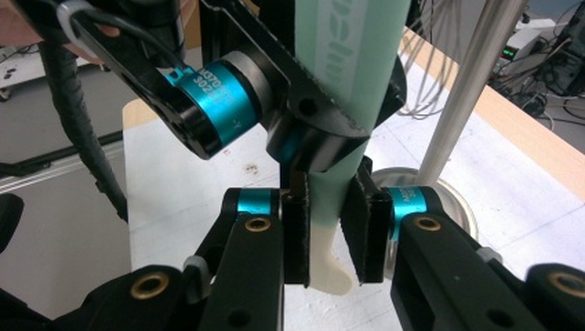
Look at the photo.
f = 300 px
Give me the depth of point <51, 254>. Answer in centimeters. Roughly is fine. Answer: 103 centimeters
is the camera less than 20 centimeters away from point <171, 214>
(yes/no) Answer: no
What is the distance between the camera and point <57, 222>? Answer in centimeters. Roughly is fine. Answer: 111 centimeters
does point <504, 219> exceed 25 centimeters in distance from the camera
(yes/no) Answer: yes
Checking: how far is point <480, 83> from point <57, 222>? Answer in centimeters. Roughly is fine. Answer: 138 centimeters
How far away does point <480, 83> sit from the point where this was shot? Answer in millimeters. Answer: 183 millimeters
